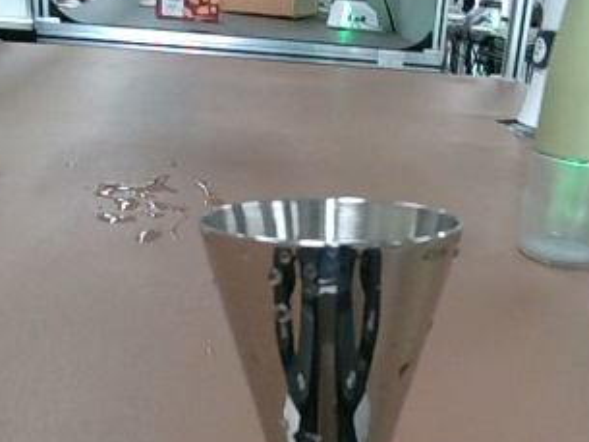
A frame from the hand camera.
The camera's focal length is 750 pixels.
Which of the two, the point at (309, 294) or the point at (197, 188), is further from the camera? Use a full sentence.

For the point at (309, 294) versus the point at (197, 188), the deeper object is the point at (197, 188).

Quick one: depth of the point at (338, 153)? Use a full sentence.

From the viewpoint of this photo, the point at (338, 153) is 0.865 meters away.

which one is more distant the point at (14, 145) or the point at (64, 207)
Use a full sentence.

Measured from the camera, the farther of the point at (14, 145) and the point at (64, 207) is the point at (14, 145).

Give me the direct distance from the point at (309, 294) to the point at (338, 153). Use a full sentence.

In the real scene, the point at (309, 294) and the point at (338, 153) are separated by 0.755 meters, point to point.

